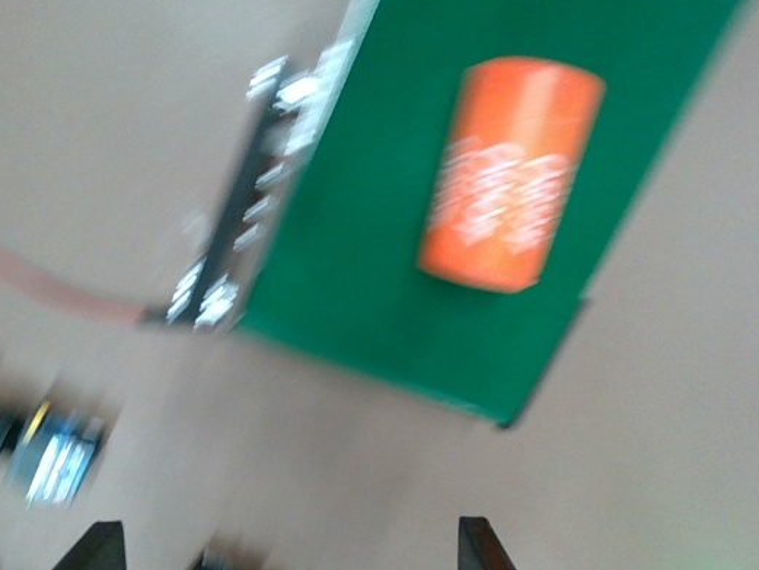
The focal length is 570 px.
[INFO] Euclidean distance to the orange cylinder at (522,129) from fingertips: 17.6 cm
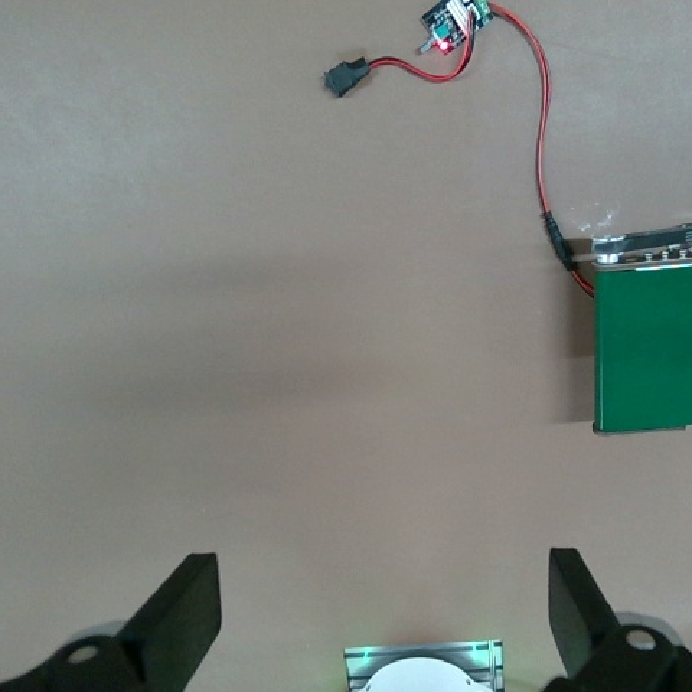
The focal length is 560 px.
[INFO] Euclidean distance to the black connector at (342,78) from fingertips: 42.4 cm
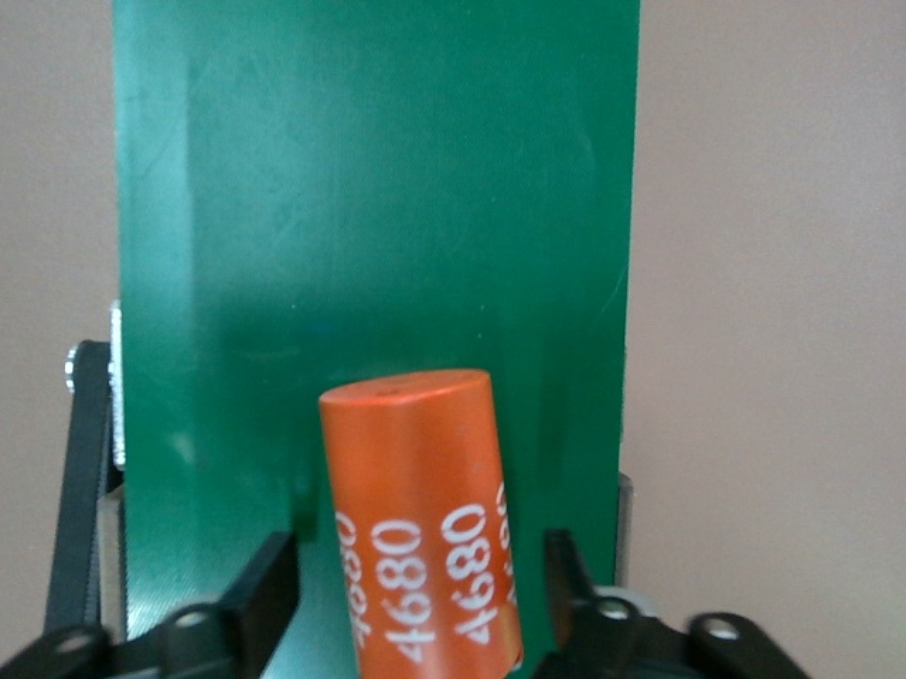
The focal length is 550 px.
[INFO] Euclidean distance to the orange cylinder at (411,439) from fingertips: 5.6 cm
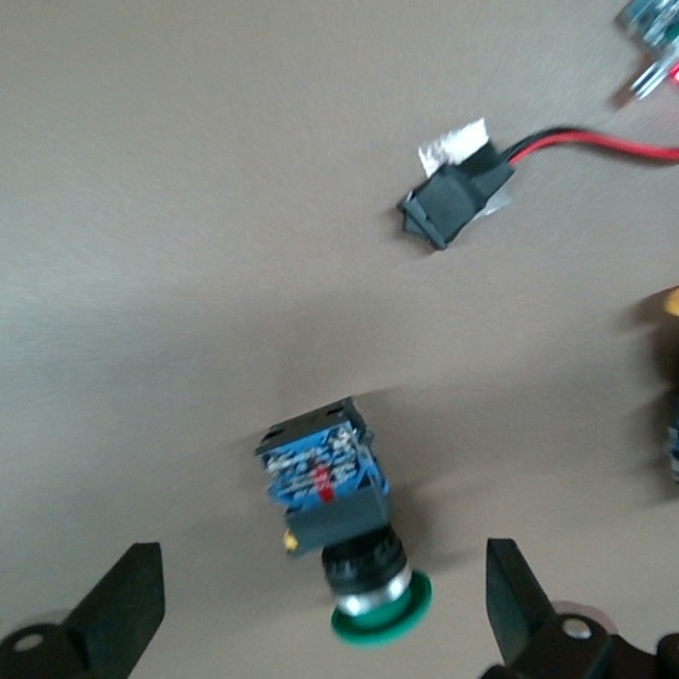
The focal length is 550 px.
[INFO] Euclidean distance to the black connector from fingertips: 11.6 cm
